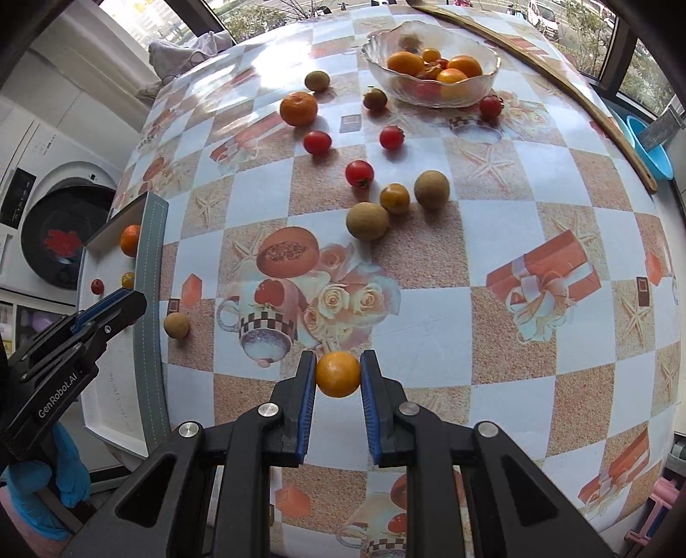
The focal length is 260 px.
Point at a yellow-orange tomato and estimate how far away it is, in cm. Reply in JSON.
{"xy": [338, 374], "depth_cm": 10.2}
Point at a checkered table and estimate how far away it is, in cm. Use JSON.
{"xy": [429, 326], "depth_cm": 15.9}
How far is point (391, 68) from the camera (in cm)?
18.0
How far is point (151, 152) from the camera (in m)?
0.313
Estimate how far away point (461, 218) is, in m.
0.165
